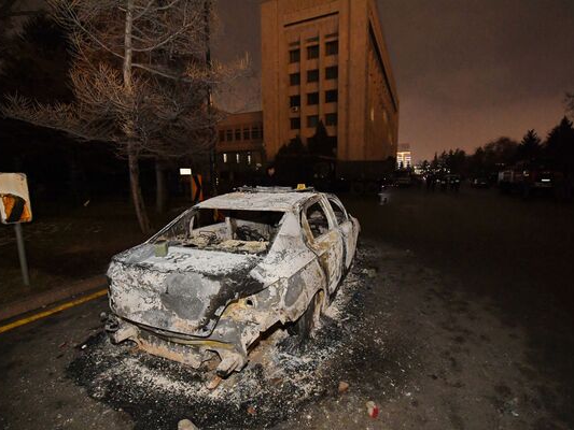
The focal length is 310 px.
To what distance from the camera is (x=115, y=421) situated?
7.86 feet

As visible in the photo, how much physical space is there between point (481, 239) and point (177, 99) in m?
9.15

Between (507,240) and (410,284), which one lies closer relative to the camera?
(410,284)

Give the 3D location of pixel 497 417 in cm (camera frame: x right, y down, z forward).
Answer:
(165, 159, 239)

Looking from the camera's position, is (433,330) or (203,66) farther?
(203,66)

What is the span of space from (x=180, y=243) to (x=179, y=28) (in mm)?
6270

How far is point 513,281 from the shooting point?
5440 mm

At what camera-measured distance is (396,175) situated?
38720mm

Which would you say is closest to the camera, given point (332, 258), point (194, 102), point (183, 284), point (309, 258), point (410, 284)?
point (183, 284)

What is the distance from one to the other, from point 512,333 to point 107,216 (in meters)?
13.3

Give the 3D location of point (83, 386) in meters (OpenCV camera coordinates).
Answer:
(-1.84, 1.55, 2.82)

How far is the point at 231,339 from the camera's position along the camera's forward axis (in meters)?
2.52

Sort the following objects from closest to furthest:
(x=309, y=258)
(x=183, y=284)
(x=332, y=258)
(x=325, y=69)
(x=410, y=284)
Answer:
(x=183, y=284), (x=309, y=258), (x=332, y=258), (x=410, y=284), (x=325, y=69)

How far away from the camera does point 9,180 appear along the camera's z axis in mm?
4550

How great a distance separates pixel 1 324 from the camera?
404 cm

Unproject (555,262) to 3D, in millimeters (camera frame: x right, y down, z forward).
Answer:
(5627, 1005, 6387)

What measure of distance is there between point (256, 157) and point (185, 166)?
3895cm

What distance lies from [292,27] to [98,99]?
4811cm

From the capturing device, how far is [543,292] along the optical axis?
4.87 m

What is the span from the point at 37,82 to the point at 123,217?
8.94 meters

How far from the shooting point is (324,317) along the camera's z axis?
13.3 ft

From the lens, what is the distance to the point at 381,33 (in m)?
55.8

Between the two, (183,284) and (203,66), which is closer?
(183,284)
